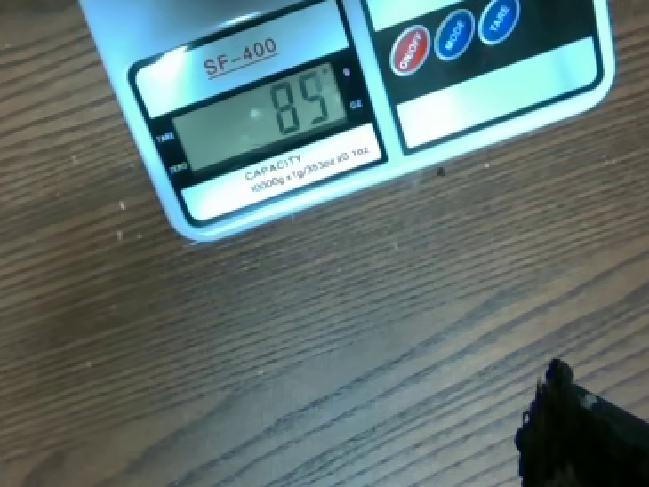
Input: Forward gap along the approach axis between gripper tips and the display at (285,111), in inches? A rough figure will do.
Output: 4 in
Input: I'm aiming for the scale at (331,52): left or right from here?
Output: right
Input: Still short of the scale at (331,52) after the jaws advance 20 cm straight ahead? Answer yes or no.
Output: no
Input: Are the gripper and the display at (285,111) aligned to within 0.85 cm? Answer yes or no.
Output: no
